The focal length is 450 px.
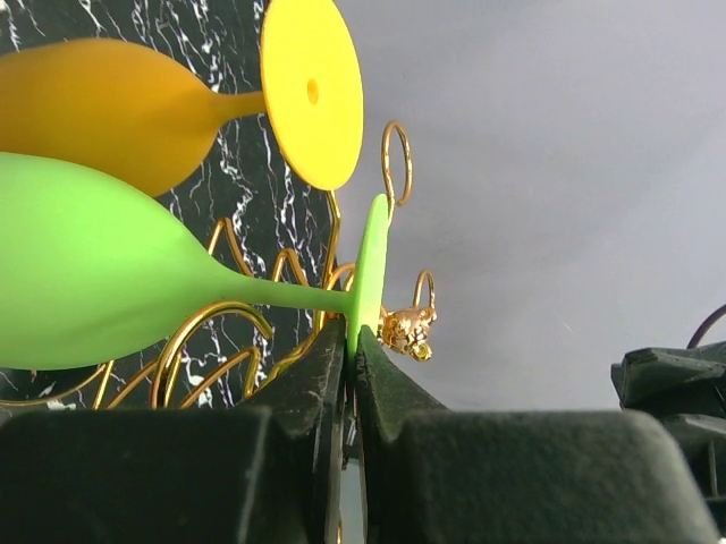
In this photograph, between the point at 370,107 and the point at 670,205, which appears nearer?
the point at 670,205

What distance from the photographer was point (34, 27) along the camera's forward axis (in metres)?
0.356

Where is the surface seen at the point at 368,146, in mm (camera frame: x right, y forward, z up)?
(22, 768, 222)

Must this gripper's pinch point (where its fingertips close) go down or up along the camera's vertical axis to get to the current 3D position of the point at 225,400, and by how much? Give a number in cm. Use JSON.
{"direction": "down", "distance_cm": 14.3}

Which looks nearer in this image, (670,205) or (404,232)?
(670,205)

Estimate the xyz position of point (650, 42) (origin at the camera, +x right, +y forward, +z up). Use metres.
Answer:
(0.380, 0.565, 0.300)

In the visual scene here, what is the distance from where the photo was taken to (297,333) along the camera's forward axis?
723 mm

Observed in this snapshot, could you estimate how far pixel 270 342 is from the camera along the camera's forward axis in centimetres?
65.7

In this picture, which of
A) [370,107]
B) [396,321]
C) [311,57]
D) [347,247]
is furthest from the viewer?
[347,247]

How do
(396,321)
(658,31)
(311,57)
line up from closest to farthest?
(311,57) → (396,321) → (658,31)

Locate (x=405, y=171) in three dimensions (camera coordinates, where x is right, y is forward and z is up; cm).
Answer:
(8.3, 73.5, 17.1)

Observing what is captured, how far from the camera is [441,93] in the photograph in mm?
691

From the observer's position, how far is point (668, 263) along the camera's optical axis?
63.8cm

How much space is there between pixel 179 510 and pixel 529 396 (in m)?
0.862

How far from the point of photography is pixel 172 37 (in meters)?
0.479

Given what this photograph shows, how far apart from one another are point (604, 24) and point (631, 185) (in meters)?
0.218

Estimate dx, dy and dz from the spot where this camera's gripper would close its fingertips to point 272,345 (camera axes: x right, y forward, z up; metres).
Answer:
(-0.120, 0.511, -0.085)

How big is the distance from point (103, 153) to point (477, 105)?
601mm

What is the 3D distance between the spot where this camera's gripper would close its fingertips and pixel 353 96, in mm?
106

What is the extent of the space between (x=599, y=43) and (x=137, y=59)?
61.8 cm

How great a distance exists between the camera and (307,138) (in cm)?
16.4

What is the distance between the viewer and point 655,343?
26.97 inches

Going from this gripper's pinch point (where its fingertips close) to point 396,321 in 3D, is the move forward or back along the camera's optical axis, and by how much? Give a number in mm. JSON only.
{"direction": "forward", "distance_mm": 70}

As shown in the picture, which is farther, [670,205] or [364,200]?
[364,200]

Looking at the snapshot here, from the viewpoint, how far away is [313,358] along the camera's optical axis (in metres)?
0.106

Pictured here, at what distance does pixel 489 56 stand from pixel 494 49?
0.034 ft

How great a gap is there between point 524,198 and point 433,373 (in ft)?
1.229
